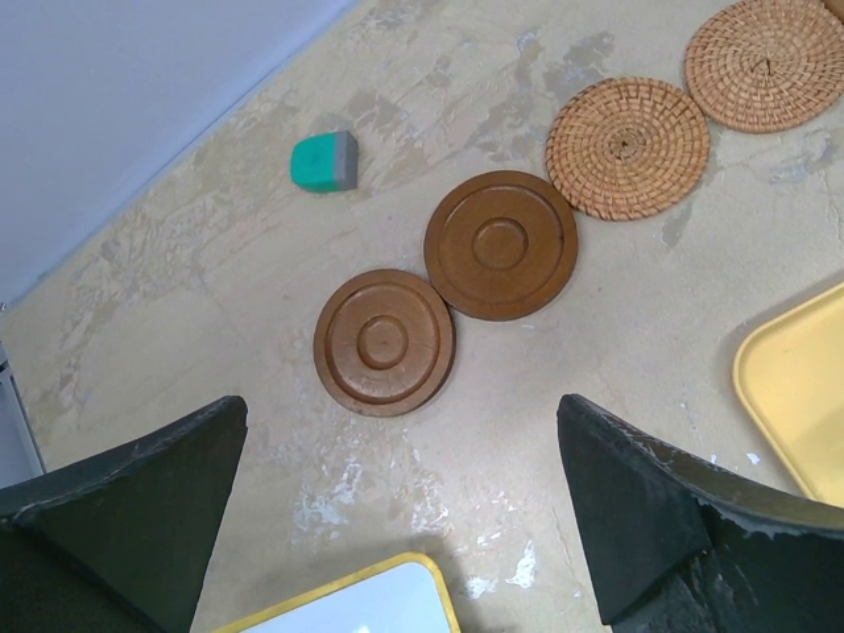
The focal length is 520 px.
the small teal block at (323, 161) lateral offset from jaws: 7.3 cm left
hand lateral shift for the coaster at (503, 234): 6.3 cm right
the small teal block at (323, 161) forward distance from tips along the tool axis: 28.6 cm
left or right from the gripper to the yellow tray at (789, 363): right
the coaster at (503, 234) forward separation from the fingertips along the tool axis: 21.2 cm
